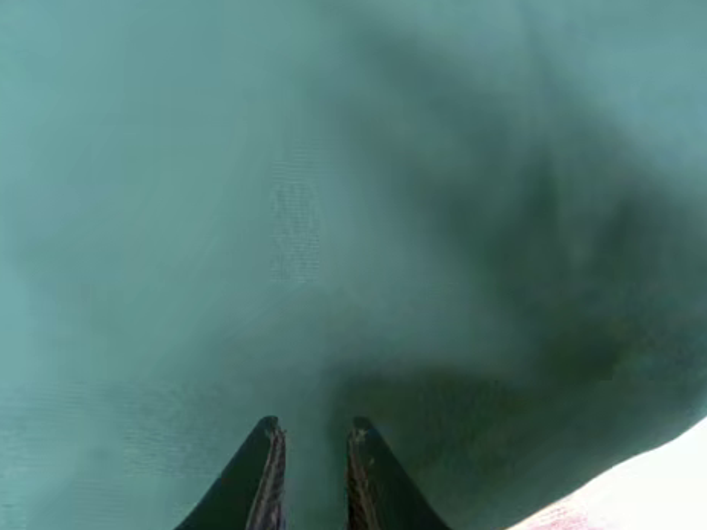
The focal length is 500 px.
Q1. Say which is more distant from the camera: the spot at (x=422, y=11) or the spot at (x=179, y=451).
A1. The spot at (x=422, y=11).

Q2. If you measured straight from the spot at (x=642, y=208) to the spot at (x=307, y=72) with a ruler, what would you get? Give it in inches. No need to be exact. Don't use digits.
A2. Five inches.

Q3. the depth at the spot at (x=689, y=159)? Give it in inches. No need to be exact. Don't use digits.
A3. Seven inches.

